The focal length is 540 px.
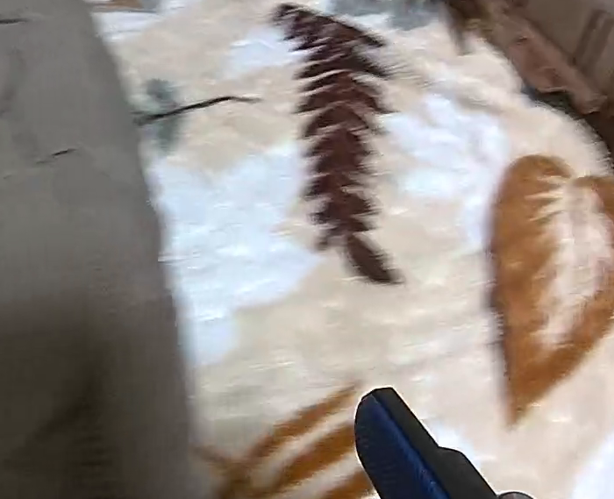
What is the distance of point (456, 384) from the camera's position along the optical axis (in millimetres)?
204

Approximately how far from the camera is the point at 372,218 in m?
0.240

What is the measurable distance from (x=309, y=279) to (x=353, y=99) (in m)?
0.118

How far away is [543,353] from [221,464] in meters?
0.145

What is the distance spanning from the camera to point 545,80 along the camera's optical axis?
0.336 metres

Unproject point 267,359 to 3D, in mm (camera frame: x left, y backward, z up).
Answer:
(13, -194, -40)

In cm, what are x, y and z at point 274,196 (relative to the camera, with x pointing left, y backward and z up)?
(1.4, -23.6, 2.3)

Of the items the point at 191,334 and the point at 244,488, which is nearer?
the point at 244,488

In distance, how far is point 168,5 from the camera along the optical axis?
1.087 feet

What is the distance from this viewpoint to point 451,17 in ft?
1.261

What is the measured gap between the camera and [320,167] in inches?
9.88

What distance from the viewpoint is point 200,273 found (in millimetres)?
207

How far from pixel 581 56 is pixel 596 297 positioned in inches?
7.43

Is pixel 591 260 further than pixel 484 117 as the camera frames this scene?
No

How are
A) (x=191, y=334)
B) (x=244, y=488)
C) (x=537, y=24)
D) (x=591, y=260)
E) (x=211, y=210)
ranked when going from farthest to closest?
(x=537, y=24), (x=591, y=260), (x=211, y=210), (x=191, y=334), (x=244, y=488)

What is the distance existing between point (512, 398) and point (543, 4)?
292 mm

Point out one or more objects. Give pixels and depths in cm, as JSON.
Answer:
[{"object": "leaf-print blanket", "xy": [422, 248], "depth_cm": 23.7}]

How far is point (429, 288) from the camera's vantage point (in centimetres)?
22.5
